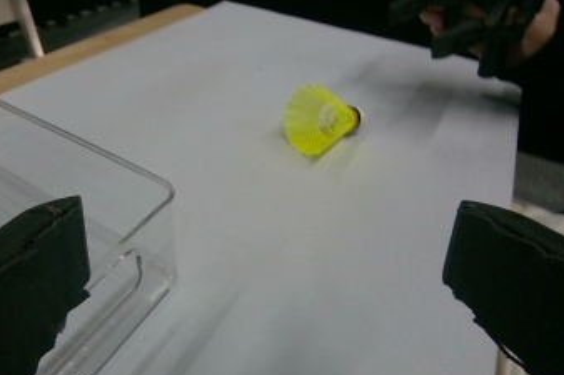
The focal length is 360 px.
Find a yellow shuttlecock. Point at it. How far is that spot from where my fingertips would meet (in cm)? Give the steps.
Where the fingertips would meet: pixel (262, 222), depth ≈ 11.4 cm
Yellow shuttlecock: pixel (321, 119), depth ≈ 34.9 cm
Forward = object depth − fingertip depth = 34.9 − 11.4 = 23.5 cm
Right of the fingertips ≈ 7.6 cm
Down from the fingertips ≈ -8.4 cm
Total distance = √(forward² + right² + down²) = √(23.5² + 7.6² + (-8.4)²) = 26.1 cm
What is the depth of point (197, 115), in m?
0.389
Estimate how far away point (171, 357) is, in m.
0.205
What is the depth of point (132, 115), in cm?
38.0
